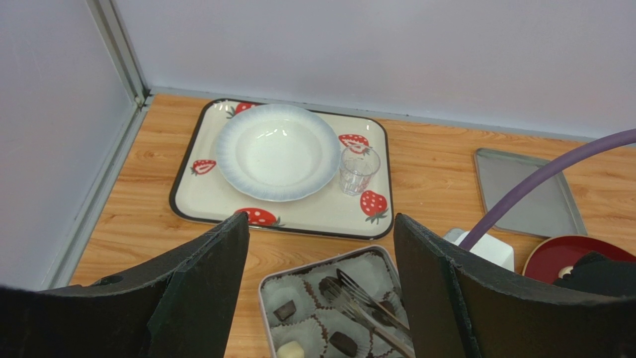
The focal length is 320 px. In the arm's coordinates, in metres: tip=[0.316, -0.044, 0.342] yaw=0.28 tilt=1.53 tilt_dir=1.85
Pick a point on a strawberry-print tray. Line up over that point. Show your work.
Strawberry-print tray: at (321, 216)
Going straight down, the gripper lands at: (287, 348)
Gap right in the image: about 0.041 m
Gap up in the image: about 0.200 m
Image right, in the arm's axes = (cos(yaw), sin(yaw)) = (cos(0.28), sin(0.28)) = (0.961, 0.276)
Image up, in the arm's axes = (-sin(yaw), cos(yaw)) = (-0.276, 0.961)
Move = gap right * image right + gap up * image up = 0.041 * (0.961, 0.276) + 0.200 * (-0.276, 0.961) = (-0.016, 0.204) m
Target = tip + move = (0.316, -0.044) + (-0.016, 0.204) = (0.300, 0.160) m
Length of the move = sqrt((-0.016)^2 + 0.204^2) = 0.205 m
Lined up before moving (within 0.02 m)? 0.205 >= 0.02, so no
